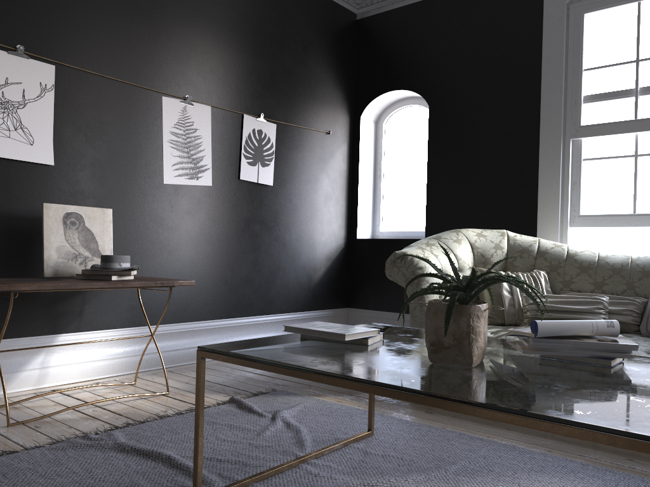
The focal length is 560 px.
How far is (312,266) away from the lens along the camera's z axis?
565cm

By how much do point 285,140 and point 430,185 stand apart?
4.83ft

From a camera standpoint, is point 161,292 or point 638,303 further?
point 161,292

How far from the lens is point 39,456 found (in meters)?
2.39

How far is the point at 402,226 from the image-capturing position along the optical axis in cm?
610

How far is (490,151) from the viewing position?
202 inches

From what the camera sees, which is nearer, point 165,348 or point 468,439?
point 468,439

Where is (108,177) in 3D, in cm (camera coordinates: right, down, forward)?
(-151, -54, 393)

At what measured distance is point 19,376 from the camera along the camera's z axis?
11.4ft

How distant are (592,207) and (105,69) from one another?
3.84m

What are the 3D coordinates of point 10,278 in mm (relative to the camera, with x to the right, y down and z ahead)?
(-1925, 143, 3445)

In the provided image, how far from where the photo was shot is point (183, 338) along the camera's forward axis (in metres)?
4.43

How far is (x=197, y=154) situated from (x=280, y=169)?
0.96 metres

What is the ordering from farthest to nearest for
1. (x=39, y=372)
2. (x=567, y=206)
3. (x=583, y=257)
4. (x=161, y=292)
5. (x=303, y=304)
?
1. (x=303, y=304)
2. (x=567, y=206)
3. (x=161, y=292)
4. (x=583, y=257)
5. (x=39, y=372)

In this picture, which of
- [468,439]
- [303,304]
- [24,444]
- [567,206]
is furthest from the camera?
[303,304]

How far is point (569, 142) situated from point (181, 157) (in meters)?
3.12

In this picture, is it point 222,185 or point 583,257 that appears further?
point 222,185

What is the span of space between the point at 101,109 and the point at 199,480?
9.33 feet

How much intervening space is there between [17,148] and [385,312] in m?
3.67

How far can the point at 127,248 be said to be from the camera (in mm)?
4055

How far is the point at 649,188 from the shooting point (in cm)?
429

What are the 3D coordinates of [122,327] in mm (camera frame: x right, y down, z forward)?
(-1454, 522, 4034)

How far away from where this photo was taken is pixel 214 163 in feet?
15.2
